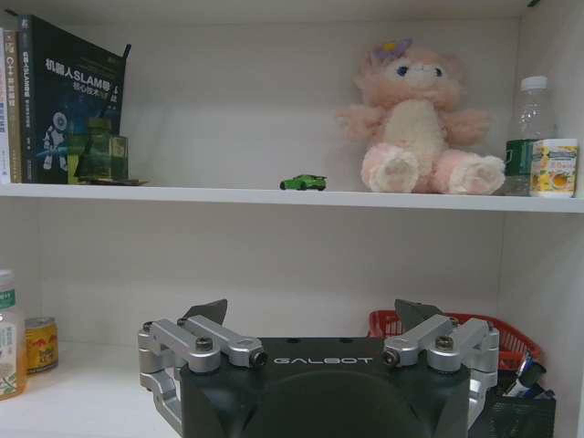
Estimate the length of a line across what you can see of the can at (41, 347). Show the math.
Actual span ≈ 9.8 cm
Opposite edges: (41, 317), (41, 371)
Span in the image = 371 - 317 = 54 px
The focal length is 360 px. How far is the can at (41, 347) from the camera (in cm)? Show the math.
Depth = focal length · actual span / span in the image = 360 · 9.8 / 54 = 65.3 cm
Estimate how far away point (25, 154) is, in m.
0.56
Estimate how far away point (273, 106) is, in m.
0.70
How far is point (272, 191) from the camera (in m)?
0.48
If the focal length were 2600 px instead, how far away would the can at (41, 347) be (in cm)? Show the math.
Depth = focal length · actual span / span in the image = 2600 · 9.8 / 54 = 471.9 cm
